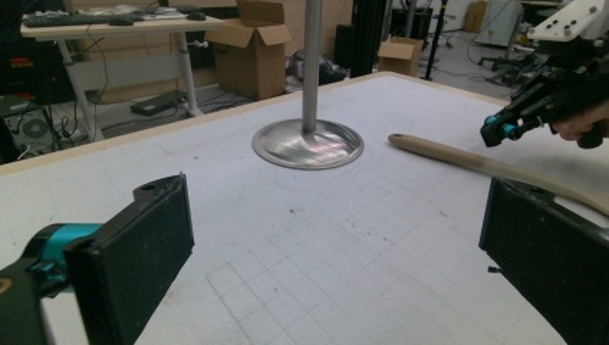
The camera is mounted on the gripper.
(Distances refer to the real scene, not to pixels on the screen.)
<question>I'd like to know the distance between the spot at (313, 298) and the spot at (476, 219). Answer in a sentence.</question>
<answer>The 3D distance between the spot at (313, 298) and the spot at (476, 219) comes to 183 mm.</answer>
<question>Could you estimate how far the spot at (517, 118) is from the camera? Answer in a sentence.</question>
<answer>The estimated depth of the spot at (517, 118) from the camera is 355 mm.</answer>
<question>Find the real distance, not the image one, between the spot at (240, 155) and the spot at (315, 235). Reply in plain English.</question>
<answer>Straight-line distance, the spot at (240, 155) to the spot at (315, 235): 164 mm.</answer>
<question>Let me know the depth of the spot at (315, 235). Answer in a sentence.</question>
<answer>The camera is separated from the spot at (315, 235) by 270 mm.</answer>
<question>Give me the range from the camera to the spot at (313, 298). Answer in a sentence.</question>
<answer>Seen from the camera, the spot at (313, 298) lies at a depth of 215 mm.</answer>
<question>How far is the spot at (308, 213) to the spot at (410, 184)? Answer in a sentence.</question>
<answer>The spot at (410, 184) lies at a distance from the spot at (308, 213) of about 126 mm.</answer>
